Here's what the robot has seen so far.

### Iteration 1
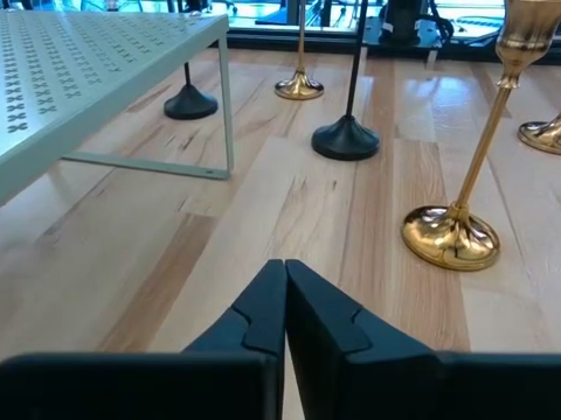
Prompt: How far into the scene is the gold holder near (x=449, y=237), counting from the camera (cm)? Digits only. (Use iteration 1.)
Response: 28.2


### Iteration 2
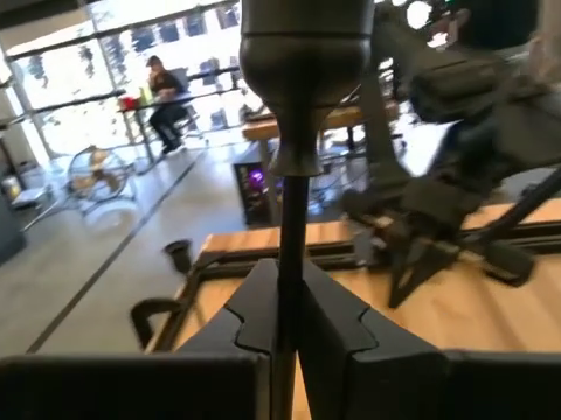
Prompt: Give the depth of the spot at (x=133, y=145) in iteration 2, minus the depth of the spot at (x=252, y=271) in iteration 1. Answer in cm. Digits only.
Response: 430.0

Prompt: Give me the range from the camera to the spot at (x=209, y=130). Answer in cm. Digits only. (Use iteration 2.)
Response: 447.0


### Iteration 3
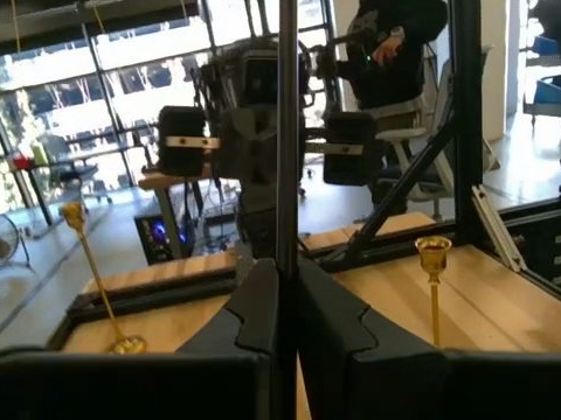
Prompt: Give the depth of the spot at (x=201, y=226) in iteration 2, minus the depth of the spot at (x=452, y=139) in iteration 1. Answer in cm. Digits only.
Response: 252.5


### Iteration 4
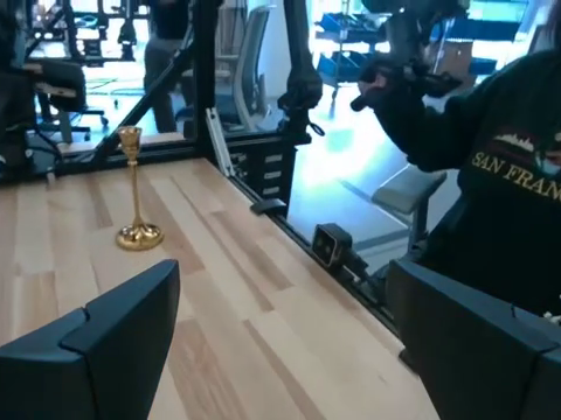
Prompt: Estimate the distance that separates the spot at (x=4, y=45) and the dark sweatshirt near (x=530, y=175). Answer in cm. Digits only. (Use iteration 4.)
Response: 66.7

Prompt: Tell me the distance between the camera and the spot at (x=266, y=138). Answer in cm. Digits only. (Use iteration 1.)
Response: 43.3


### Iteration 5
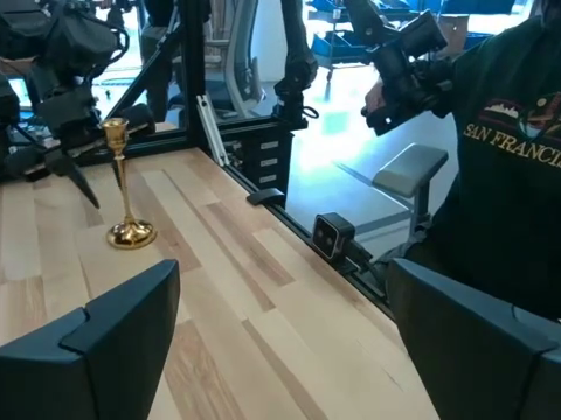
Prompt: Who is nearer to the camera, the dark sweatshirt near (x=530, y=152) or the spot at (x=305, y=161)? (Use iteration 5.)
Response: dark sweatshirt near (x=530, y=152)

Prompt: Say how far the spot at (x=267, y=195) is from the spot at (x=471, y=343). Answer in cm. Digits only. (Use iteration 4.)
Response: 91.0

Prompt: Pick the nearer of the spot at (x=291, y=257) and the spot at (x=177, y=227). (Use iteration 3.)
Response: spot at (x=291, y=257)

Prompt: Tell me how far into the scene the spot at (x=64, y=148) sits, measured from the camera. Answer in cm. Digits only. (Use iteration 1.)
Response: 14.0

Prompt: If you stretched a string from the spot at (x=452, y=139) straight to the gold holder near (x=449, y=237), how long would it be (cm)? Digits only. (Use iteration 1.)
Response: 19.0

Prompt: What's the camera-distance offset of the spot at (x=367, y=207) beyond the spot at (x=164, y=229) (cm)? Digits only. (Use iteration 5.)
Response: 183.7

